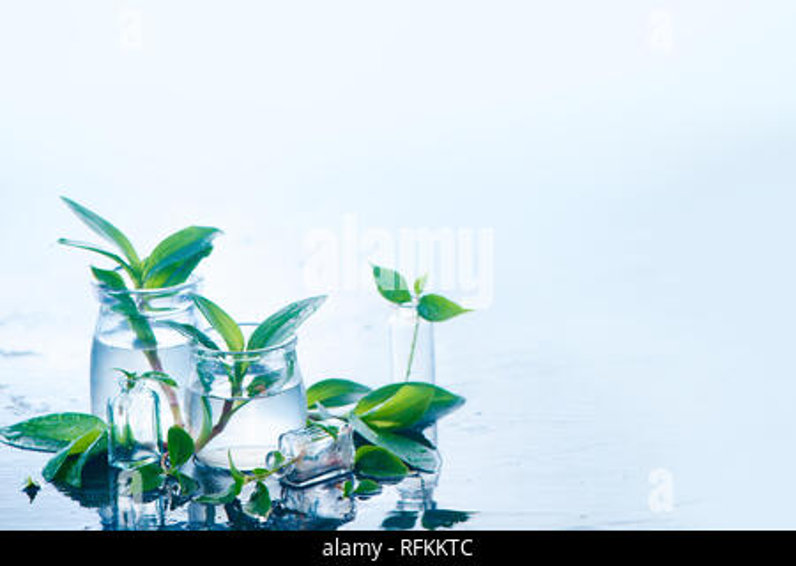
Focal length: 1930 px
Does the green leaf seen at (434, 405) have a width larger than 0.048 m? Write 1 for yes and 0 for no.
0
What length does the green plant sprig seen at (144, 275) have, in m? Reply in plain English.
Judging from the image, the green plant sprig seen at (144, 275) is about 0.16 m long.
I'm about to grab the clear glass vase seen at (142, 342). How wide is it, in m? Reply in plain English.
To fit around the clear glass vase seen at (142, 342), the fingers should spread 0.06 m.
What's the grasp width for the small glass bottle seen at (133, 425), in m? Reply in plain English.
Side to side, the width of the small glass bottle seen at (133, 425) is about 0.03 m.
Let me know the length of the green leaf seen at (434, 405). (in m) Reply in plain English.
Physically, the green leaf seen at (434, 405) is about 0.07 m in length.
